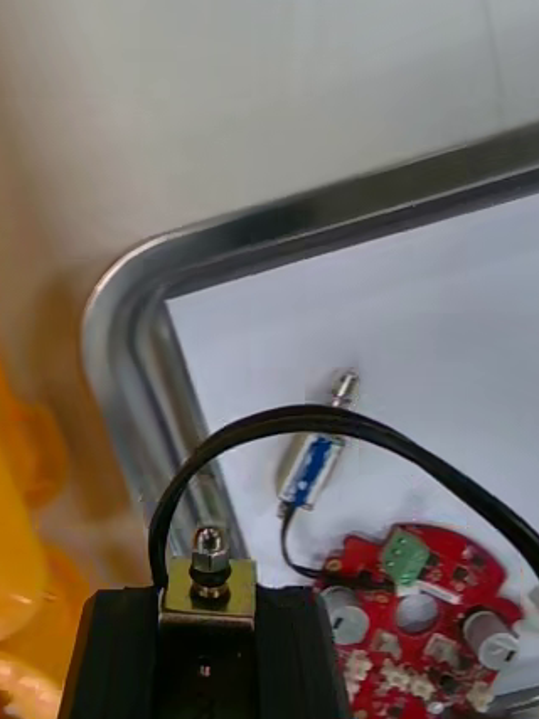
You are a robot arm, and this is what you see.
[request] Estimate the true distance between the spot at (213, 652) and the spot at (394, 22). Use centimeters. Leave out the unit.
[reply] 19.2
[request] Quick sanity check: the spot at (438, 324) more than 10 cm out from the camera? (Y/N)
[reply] Y
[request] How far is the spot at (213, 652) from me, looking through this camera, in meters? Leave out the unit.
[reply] 0.098
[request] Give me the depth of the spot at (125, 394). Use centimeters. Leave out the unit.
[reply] 21.4
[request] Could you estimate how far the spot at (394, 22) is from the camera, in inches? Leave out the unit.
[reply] 8.2
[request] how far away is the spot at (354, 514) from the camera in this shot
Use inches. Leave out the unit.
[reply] 10.6
